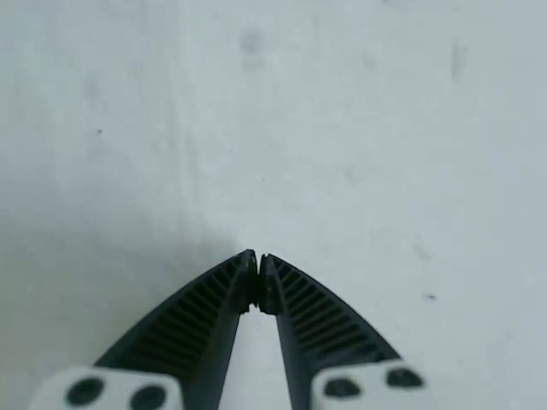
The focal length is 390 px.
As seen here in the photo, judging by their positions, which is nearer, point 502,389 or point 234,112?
point 234,112

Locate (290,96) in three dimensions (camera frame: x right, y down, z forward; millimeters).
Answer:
(9, -42, 161)

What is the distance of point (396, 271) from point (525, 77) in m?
0.128

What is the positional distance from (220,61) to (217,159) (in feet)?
0.122

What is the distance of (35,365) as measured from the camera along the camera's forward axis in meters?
0.133

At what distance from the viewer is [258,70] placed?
0.155 m

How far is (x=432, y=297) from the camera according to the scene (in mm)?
196

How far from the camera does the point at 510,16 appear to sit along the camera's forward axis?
20.3cm

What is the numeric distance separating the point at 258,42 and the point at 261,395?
147 millimetres

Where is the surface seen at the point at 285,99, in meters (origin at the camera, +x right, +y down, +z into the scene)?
(0.007, -0.041, 0.160)

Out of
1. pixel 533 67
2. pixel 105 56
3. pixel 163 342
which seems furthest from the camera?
pixel 533 67

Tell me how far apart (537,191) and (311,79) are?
153 millimetres

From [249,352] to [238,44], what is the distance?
0.410 feet

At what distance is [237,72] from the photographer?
0.152m

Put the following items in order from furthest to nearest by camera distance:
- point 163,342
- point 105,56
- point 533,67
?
point 533,67, point 105,56, point 163,342

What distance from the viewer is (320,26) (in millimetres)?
163

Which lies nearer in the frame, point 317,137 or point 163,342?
point 163,342

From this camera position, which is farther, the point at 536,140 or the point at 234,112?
the point at 536,140

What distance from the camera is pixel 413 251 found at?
189 millimetres

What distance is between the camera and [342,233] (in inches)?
6.87

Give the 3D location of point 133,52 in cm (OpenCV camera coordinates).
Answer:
(-4.8, -5.2, 13.9)

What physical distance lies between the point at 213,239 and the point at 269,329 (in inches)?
1.80

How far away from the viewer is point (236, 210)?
0.515 ft
